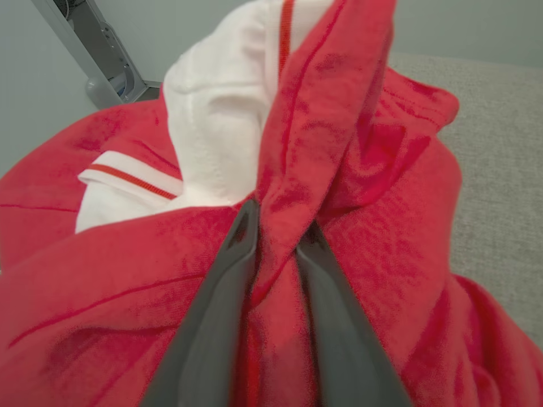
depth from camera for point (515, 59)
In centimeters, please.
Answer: 40.2
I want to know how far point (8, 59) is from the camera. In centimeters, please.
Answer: 33.3
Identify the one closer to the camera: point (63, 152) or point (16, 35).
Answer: point (63, 152)
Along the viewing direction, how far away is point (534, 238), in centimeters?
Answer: 11.7
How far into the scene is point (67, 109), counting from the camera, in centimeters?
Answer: 42.7
